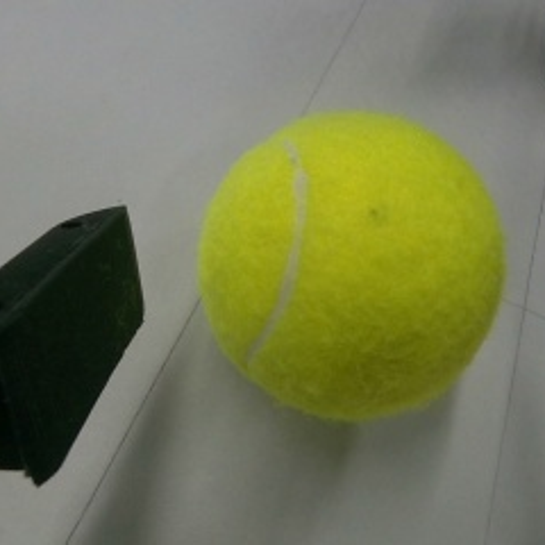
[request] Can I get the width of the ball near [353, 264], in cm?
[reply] 5.8 centimeters
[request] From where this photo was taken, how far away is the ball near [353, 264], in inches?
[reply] 3.1 inches
